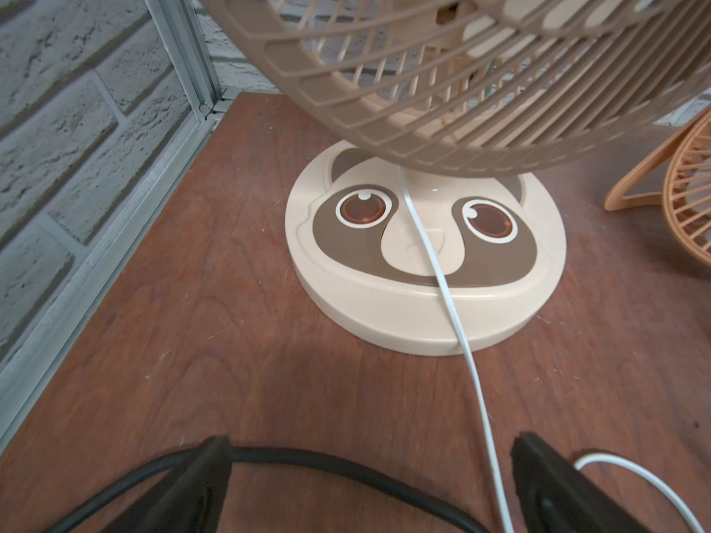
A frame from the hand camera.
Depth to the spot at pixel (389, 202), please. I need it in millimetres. About 225 millimetres
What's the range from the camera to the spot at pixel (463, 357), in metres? About 0.188 metres
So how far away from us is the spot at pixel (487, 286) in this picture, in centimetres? About 18.7 centimetres
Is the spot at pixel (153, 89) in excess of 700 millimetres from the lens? Nope
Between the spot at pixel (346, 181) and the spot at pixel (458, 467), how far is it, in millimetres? About 196 millimetres
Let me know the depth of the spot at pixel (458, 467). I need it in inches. About 6.1 inches
